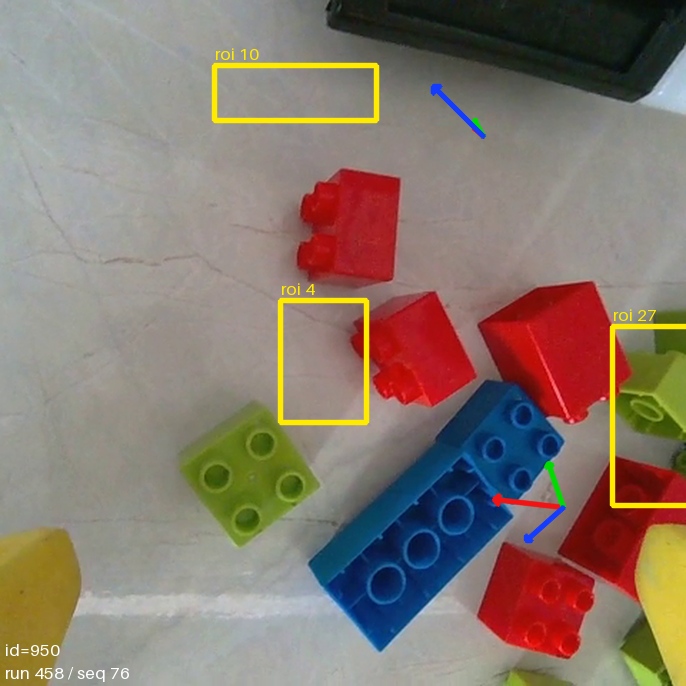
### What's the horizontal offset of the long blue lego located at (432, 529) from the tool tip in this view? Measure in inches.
right by 1.0 inches

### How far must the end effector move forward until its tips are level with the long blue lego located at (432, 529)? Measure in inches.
2.9 inches

